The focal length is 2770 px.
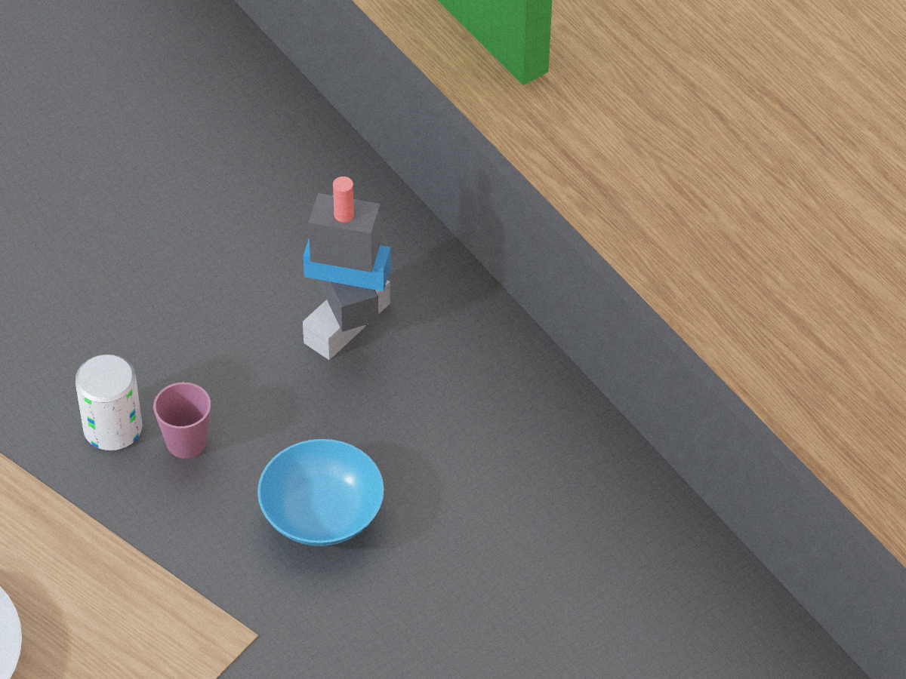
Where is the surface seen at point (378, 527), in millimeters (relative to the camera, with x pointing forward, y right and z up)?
(3403, -91, -232)

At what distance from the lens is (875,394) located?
4604mm

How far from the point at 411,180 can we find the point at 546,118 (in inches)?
50.51

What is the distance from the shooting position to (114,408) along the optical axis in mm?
3399

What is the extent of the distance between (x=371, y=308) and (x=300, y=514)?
290 millimetres

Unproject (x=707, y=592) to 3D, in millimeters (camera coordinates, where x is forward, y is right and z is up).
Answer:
(3349, 307, -306)

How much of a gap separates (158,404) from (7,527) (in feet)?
0.780

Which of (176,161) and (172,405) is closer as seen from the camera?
(172,405)

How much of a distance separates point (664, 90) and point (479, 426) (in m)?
1.662

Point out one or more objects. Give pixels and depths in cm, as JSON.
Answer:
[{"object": "can", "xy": [109, 402], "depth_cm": 338.7}, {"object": "block", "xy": [345, 237], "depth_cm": 342.7}]

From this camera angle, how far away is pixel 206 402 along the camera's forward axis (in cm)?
343.2

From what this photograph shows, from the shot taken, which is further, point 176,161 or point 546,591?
point 176,161

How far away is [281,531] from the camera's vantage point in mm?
3340

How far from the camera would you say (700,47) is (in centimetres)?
509.0

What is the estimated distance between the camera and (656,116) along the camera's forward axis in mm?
4983

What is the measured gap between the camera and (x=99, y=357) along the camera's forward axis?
134.72 inches

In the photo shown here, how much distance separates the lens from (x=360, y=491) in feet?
11.218

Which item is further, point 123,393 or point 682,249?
point 682,249
